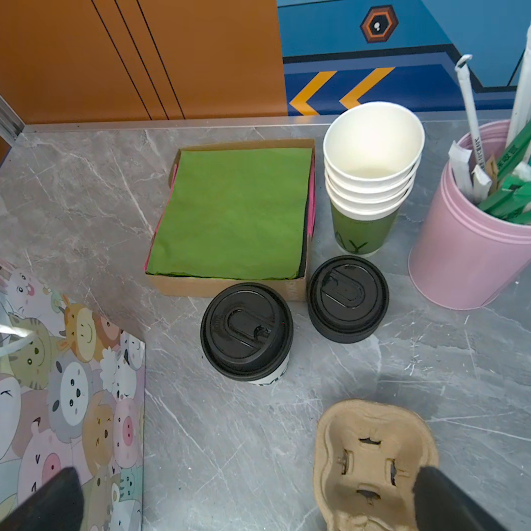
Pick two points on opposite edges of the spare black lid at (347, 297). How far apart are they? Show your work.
Physical span ≈ 9.1 cm
Opposite edges: (342, 256), (353, 342)
Span in pixels = √((353 − 342)² + (342 − 256)²) = 87 px
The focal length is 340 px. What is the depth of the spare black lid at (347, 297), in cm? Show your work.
Distance from the camera = focal length × physical span / span in pixels = 340 × 9.1 / 87 = 35.6 cm
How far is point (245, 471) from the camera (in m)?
0.37
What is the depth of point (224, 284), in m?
0.41
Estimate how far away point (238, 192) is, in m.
0.47
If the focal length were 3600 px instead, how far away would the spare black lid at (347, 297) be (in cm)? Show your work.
Distance from the camera = focal length × physical span / span in pixels = 3600 × 9.1 / 87 = 376.6 cm
